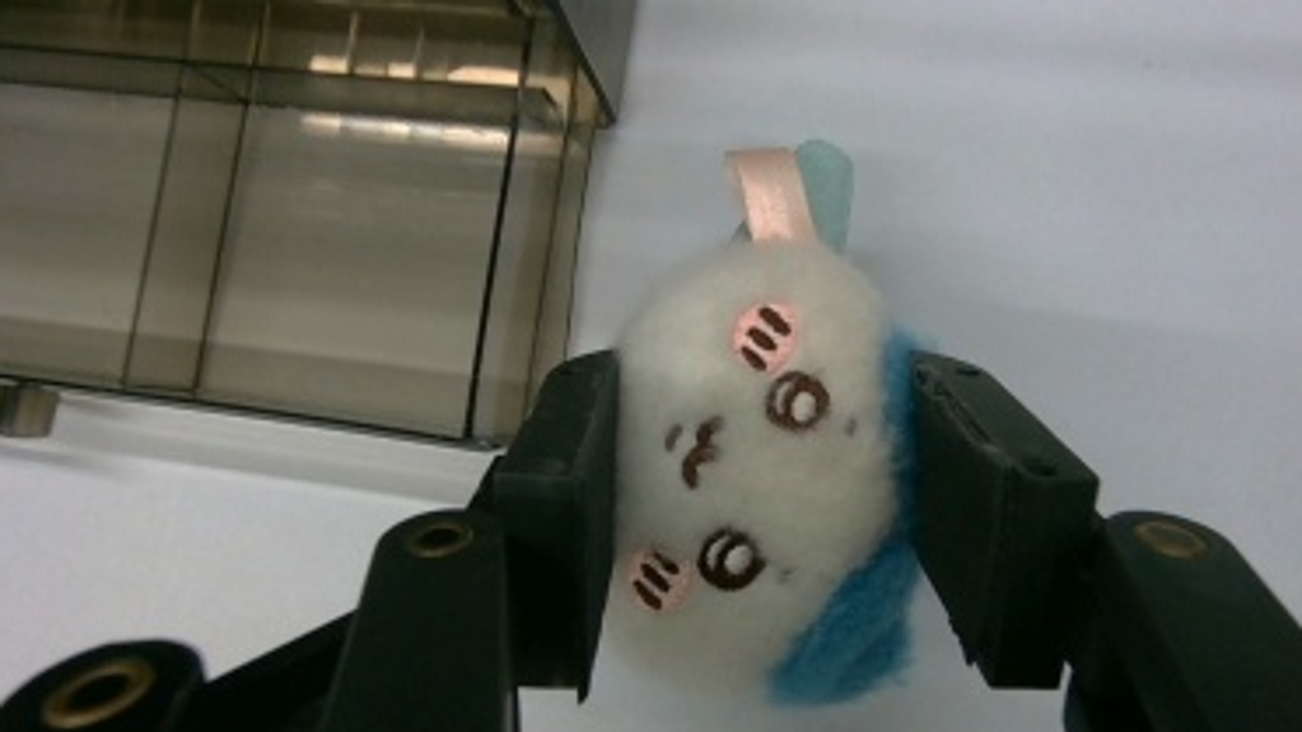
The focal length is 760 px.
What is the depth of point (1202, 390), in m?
0.136
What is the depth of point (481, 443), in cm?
14.7
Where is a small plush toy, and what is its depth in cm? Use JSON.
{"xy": [764, 579], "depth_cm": 8.4}
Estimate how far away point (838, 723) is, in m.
0.136
